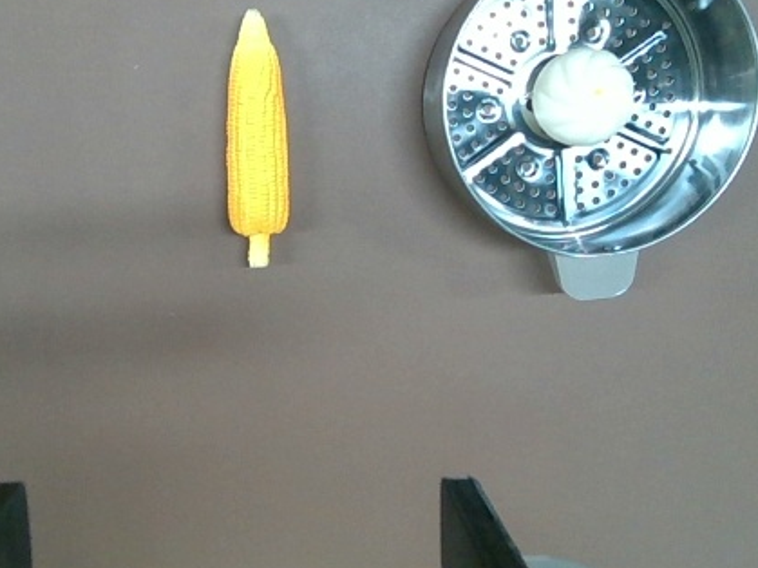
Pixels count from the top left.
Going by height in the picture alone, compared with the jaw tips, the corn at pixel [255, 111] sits higher.
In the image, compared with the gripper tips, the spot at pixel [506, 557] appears lower.
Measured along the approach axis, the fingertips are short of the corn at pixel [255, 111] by 411 millimetres.
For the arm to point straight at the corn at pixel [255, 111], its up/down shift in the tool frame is 113 millimetres up.
